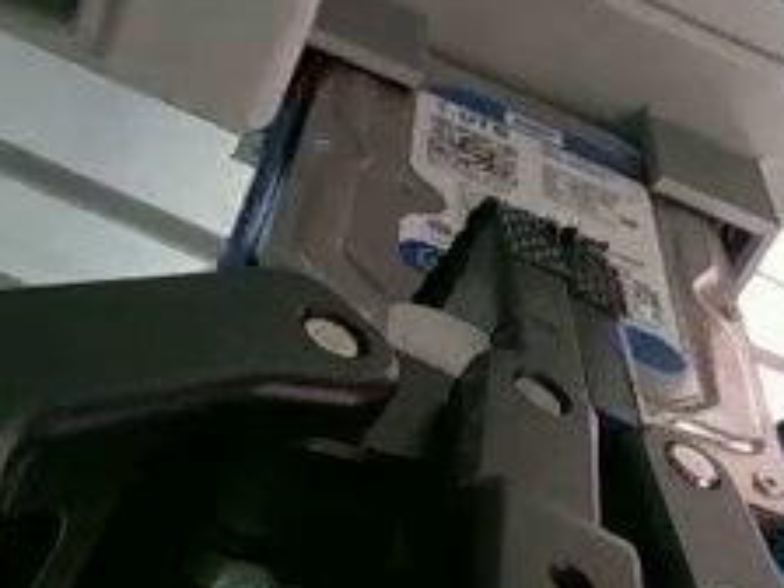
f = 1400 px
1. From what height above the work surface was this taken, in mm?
347mm
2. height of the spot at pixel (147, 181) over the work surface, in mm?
0mm
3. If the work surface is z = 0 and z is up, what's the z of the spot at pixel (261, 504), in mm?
263mm
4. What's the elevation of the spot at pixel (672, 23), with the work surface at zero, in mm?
18mm
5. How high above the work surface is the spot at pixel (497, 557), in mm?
276mm
